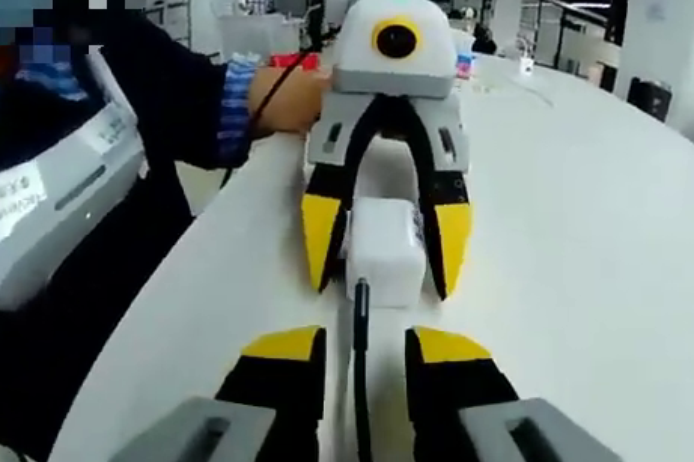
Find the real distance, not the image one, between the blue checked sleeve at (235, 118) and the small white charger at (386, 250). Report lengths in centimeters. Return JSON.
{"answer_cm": 26.8}

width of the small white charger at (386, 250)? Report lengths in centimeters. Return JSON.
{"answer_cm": 3.6}

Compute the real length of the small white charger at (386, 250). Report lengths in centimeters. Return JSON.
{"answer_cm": 5.7}

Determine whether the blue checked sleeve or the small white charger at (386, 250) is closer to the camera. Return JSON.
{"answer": "small white charger"}

